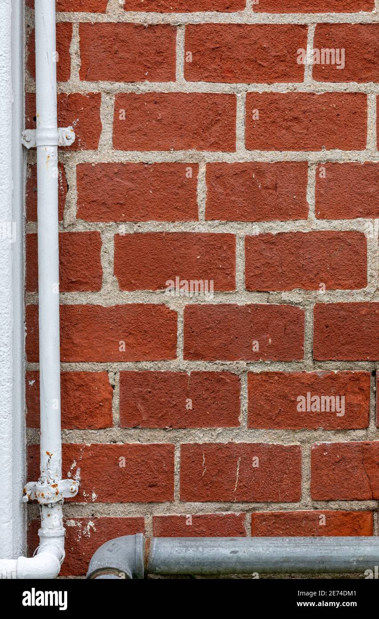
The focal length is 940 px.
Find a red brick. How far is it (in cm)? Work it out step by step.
Location: (110, 331)
Edge pixels: (27, 333), (175, 333)
Apparent span = 175 - 27 = 148 px
True span: about 23.6 cm
Distance from the camera = focal length * true span / apparent span = 940 * 23.6 / 148 = 149.9 cm
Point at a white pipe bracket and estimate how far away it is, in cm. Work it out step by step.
Location: (50, 490)
Edge pixels: (23, 494), (78, 487)
Apparent span = sqrt((78 - 23)^2 + (494 - 487)^2) = 55 px
True span: about 8.7 cm
Distance from the camera = focal length * true span / apparent span = 940 * 8.7 / 55 = 148.7 cm
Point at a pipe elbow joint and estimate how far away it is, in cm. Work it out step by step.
Location: (118, 558)
Edge pixels: (86, 574), (144, 547)
Apparent span = sqrt((144 - 86)^2 + (574 - 547)^2) = 64 px
True span: about 9.3 cm
Distance from the camera = focal length * true span / apparent span = 940 * 9.3 / 64 = 136.6 cm
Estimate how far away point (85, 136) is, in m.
1.48
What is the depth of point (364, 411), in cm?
149.6
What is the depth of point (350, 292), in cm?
149.1
